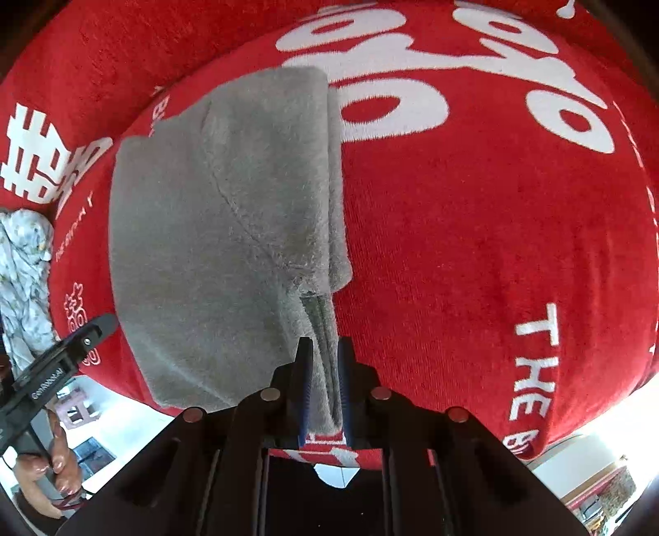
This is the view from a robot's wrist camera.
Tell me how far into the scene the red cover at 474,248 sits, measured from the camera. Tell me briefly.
Estimated at 125 millimeters.
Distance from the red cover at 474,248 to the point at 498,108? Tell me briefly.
Close to 100 millimeters.
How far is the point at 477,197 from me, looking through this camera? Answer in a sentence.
The point at 477,197 sits about 121 millimeters away.
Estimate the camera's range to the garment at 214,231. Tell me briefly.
Close to 124 millimeters.
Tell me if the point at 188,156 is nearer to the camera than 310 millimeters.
Yes.
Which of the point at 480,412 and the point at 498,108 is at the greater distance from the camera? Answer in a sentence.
My answer is the point at 480,412.
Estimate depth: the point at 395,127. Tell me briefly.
Around 126 millimeters.
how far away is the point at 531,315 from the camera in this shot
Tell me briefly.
116 millimeters.
